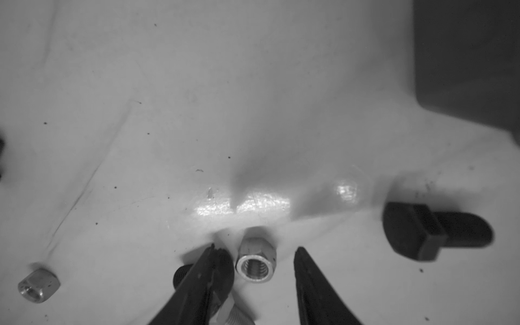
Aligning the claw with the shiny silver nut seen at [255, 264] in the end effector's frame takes 0.3 cm to the right and 2.5 cm down.
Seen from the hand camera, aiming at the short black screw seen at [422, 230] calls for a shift up.
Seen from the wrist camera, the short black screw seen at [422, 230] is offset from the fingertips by 7.4 cm to the right.
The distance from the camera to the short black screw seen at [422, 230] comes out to 7.9 cm.
